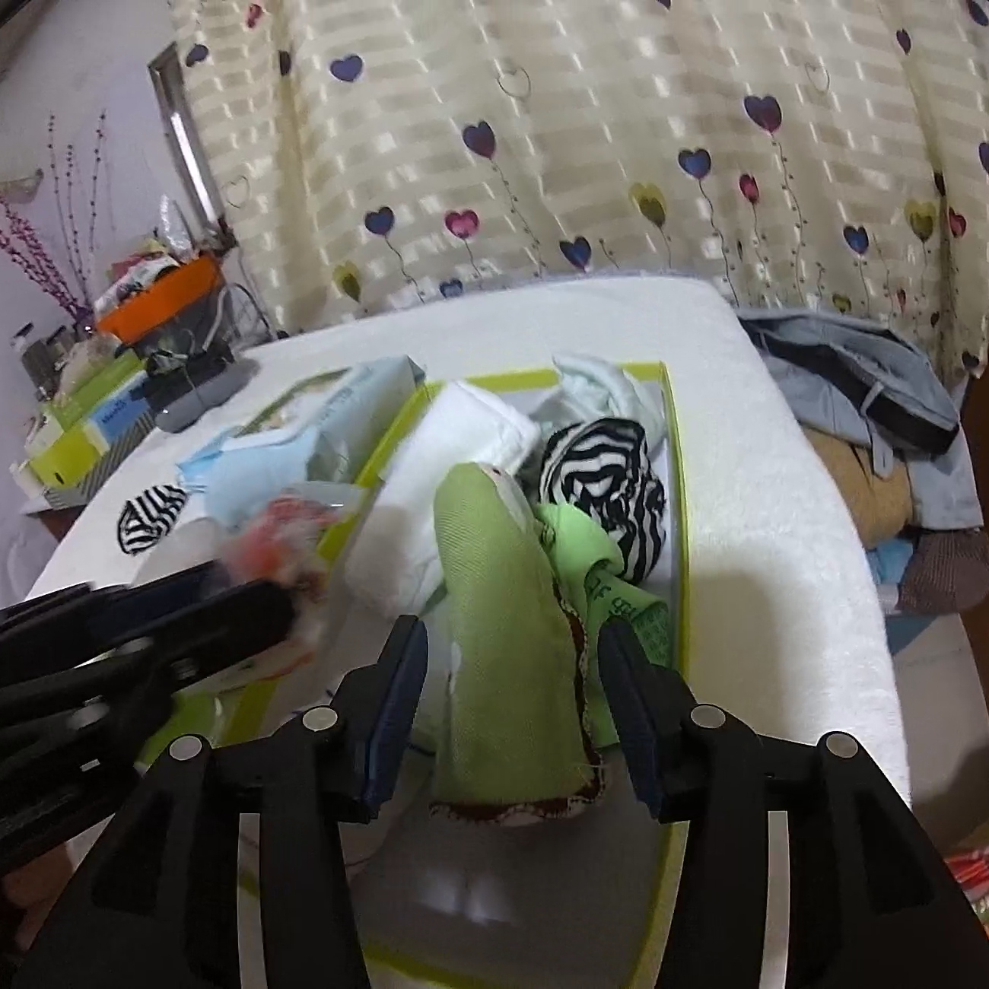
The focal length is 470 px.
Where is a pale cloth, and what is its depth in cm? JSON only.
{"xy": [611, 389], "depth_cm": 20.5}
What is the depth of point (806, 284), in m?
0.591
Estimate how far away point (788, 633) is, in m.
0.150
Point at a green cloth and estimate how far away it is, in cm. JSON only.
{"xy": [504, 647], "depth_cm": 11.3}
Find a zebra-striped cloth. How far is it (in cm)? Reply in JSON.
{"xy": [611, 480], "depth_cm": 17.4}
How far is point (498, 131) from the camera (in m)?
0.494
